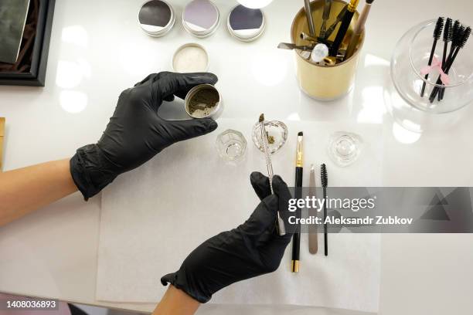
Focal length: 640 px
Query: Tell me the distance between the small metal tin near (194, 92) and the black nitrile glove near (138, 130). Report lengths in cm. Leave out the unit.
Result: 7.2
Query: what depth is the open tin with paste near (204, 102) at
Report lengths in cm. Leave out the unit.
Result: 68.9
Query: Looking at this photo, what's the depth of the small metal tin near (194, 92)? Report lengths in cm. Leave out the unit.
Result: 68.2
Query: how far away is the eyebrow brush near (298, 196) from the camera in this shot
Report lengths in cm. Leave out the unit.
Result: 66.1
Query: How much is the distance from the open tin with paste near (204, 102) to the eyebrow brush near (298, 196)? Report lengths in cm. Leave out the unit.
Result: 14.3
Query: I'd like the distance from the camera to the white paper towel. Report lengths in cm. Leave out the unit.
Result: 67.6
